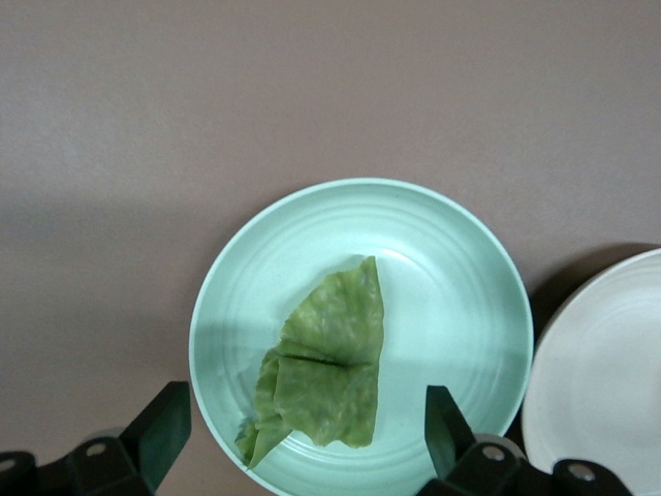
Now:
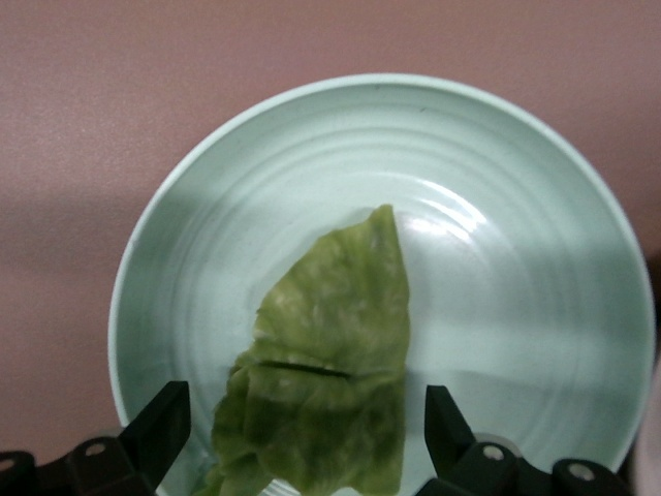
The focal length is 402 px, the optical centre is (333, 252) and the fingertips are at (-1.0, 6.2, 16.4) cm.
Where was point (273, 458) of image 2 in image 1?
[292, 417]
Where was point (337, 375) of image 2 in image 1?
[335, 365]
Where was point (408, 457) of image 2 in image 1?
[378, 419]
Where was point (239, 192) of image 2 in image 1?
[274, 242]
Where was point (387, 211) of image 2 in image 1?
[372, 260]
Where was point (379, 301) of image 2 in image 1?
[365, 317]
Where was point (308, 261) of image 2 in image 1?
[320, 290]
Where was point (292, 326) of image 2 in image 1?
[308, 331]
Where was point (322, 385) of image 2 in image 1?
[326, 371]
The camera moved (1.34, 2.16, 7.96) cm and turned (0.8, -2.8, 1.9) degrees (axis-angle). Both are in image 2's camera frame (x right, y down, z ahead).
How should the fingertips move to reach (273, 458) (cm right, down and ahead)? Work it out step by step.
Same point in image 1: (292, 417)
Lens distortion: small
Corrected for the turn = (292, 417) rotated by (-0.8, 2.8, -1.9) degrees = (317, 424)
Disparity in x = 317 − 273 = 44 px
Pixels from centre = 317 − 333 = -16 px
Depth = (focal length × move right − pixels from centre × move ahead) ÷ disparity = (402 × 1.34 − (-16) × 7.96) ÷ 44 = (538.68 − (-127.36)) ÷ 44 = 666.04 ÷ 44 = 15.1 cm
Right of the camera = (x − centre x) × depth ÷ focal length = (273 − 333) × 15.1 ÷ 402 = -2.3 cm
Down from the camera = (y − centre y) × depth ÷ focal length = (458 − 252) × 15.1 ÷ 402 = 7.7 cm
From the fingertips = (right, down, depth) − fingertips = (-2.3, 7.7, 15.1) − (-1.0, 6.2, 16.4) = (-1.3, 1.5, -1.3) cm
Would the fingertips close on that exact spot? maybe
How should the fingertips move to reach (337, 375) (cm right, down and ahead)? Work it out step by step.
Same point in image 1: (335, 365)
Lens distortion: small
Corrected for the turn = (335, 365) rotated by (-0.8, 2.8, -1.9) degrees = (359, 371)
Disparity in x = 359 − 337 = 22 px
Pixels from centre = 359 − 333 = 26 px
Depth = (focal length × move right − pixels from centre × move ahead) ÷ disparity = (402 × 1.34 − 26 × 7.96) ÷ 22 = (538.68 − 206.96) ÷ 22 = 331.72 ÷ 22 = 15.1 cm
Right of the camera = (x − centre x) × depth ÷ focal length = (337 − 333) × 15.1 ÷ 402 = 0.2 cm
Down from the camera = (y − centre y) × depth ÷ focal length = (375 − 252) × 15.1 ÷ 402 = 4.6 cm
From the fingertips = (right, down, depth) − fingertips = (0.2, 4.6, 15.1) − (-1.0, 6.2, 16.4) = (1.2, -1.6, -1.3) cm
Would the fingertips close on that exact spot? maybe
